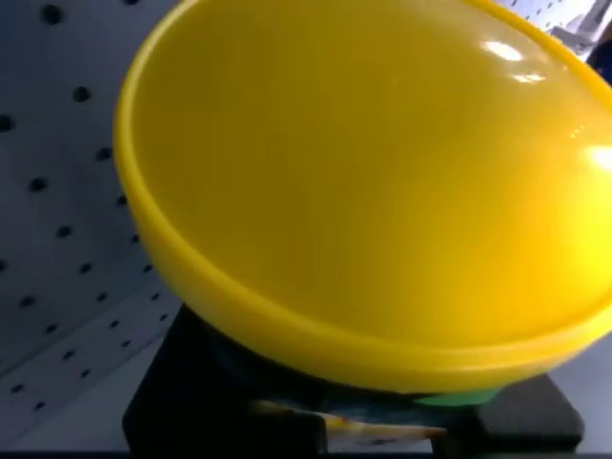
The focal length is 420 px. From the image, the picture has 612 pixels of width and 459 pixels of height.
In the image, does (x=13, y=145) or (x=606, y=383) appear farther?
(x=606, y=383)

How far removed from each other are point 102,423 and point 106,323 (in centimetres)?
5.6

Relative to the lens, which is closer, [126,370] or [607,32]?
[126,370]

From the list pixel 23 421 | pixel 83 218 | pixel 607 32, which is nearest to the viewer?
pixel 83 218

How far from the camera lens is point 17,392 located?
0.207 metres

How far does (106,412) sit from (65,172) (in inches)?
5.60

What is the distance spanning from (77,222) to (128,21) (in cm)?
8.5

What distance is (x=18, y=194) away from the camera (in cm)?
15.4

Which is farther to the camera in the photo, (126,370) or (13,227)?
(126,370)

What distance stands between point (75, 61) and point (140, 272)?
112mm

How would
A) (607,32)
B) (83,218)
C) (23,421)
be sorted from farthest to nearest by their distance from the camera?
(607,32) > (23,421) > (83,218)

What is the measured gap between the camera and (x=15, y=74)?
0.133m

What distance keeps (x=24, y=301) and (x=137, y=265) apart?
5.1 cm

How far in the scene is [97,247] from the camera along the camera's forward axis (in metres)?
0.192

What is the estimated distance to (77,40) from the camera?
0.139 metres

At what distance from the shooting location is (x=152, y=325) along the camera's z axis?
0.251 meters

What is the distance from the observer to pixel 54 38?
0.442ft

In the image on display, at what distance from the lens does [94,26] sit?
141 millimetres

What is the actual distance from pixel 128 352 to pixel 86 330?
1.53 inches

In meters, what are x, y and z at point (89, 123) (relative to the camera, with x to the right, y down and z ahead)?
(-0.082, -0.040, 0.158)

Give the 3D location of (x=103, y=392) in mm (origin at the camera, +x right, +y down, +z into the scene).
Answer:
(-117, 94, 237)

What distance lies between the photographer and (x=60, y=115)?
0.489 ft

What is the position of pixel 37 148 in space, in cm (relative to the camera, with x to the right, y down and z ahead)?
(-9.8, -2.9, 15.0)
